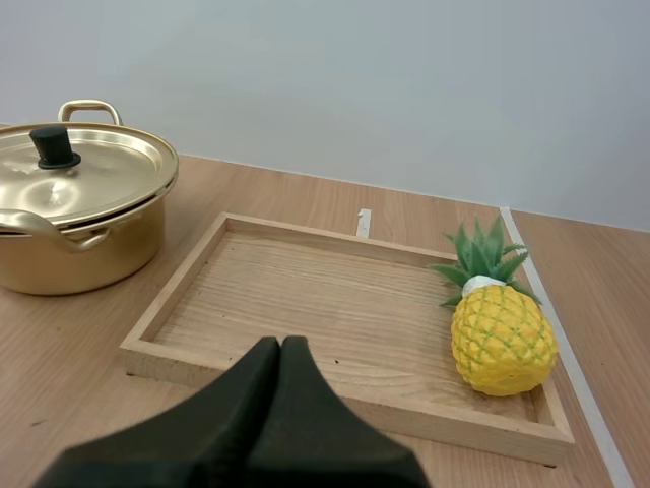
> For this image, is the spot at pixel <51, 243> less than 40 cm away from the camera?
yes
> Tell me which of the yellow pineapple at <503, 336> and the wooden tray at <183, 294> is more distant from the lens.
the wooden tray
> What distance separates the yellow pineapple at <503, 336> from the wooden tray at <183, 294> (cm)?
21.5 cm
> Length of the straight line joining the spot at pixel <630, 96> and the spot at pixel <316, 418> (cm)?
47.0 cm
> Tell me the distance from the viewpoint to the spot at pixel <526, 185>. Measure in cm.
45.3 cm
